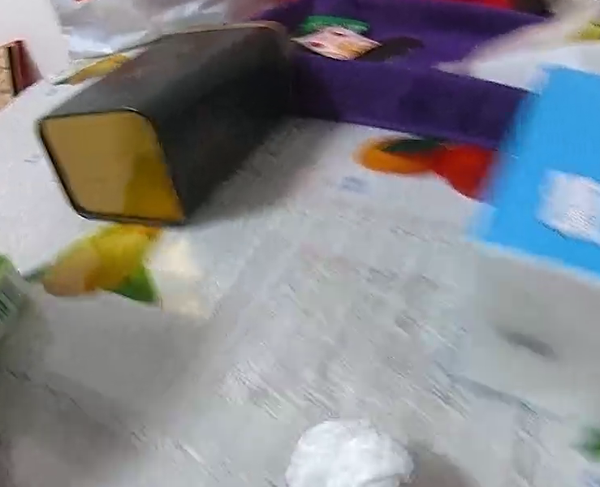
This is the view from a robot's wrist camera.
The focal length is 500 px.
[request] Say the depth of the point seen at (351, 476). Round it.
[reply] 10 cm
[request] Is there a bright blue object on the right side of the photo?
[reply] Yes, there is.
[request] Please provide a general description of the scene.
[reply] The slightly blurred photo shows a table with a pale covering decorated with colourful, fruit-like prints. A dark box-like object with a yellowish end lies near a purple container, and a blue item with a white patch is on the right. A rounded white object is at the bottom of the view.
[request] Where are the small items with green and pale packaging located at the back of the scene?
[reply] They are inside the purple container.
